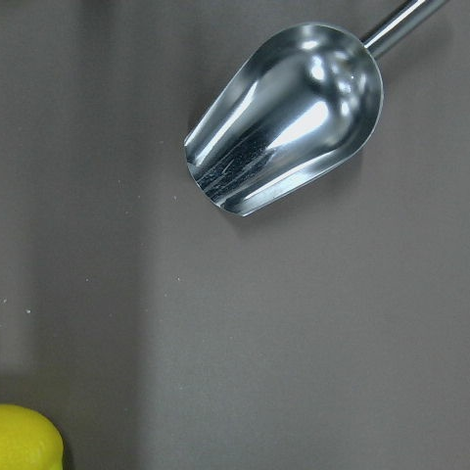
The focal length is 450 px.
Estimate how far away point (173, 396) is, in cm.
36.0
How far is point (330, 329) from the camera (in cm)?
36.0
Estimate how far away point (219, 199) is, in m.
0.338
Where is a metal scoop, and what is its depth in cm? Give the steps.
Position in the image: (299, 108)
Edges: (265, 42), (368, 137)
Size in pixels = √((368 − 265)² + (137 − 42)²) = 140 px
Real size ≈ 9.5 cm
Distance from the camera = focal length × real size ÷ size in pixels = 450 × 9.5 ÷ 140 = 30.5 cm
